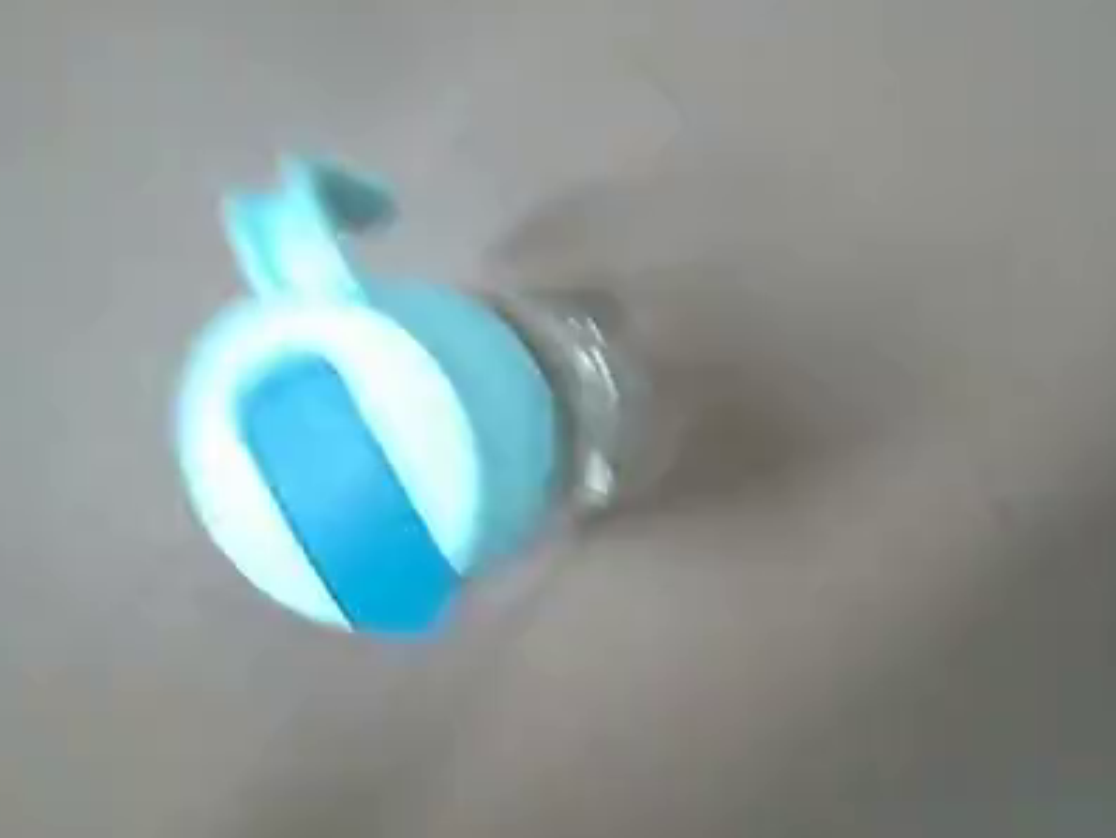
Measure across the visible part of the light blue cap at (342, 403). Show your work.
Actual size ≈ 6.5 cm
Endpoints: (208, 527), (459, 296)
Size in the image = √((459 − 208)² + (527 − 296)²) = 341 px
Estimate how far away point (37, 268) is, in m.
0.40
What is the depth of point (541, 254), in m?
0.37
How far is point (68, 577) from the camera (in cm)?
41.8
